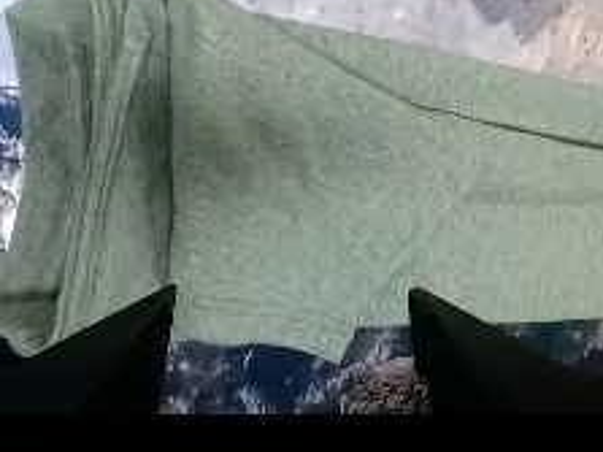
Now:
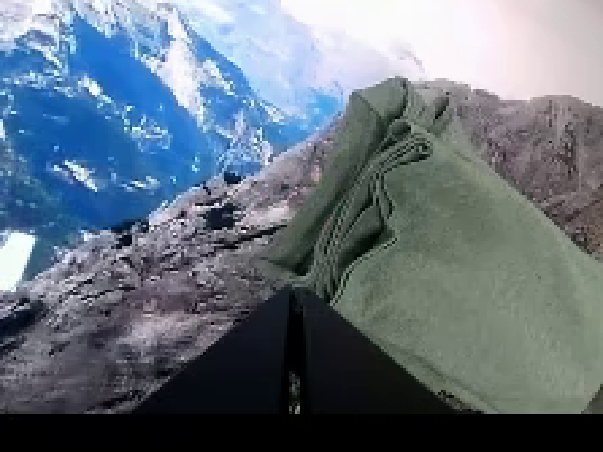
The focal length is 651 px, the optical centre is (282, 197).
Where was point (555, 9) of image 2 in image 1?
out of view
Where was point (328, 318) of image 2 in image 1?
on the gripper
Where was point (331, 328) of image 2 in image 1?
on the gripper
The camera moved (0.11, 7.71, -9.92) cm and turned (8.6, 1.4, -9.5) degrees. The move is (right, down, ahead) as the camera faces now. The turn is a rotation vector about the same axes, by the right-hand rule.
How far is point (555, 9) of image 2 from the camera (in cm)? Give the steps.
Same point in image 1: out of view, so can't triangulate
Depth ≈ 54.7 cm
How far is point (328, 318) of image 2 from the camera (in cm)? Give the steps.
Same point in image 1: it moves with the camera, so can't triangulate
Depth ≈ 14.4 cm
